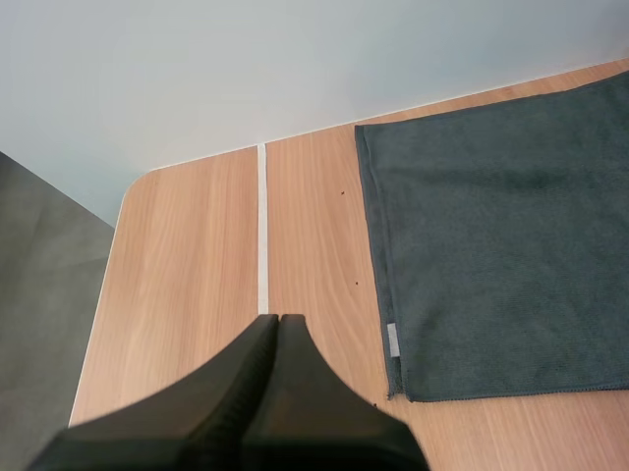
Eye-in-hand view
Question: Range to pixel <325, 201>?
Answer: Approximately 467 mm.

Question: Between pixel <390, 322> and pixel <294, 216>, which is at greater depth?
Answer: It's pixel <294, 216>.

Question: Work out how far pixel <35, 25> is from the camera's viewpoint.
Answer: I'd say 376 mm.

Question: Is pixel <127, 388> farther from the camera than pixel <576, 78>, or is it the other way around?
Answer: Pixel <576, 78> is farther.

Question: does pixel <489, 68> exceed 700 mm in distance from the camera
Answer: no

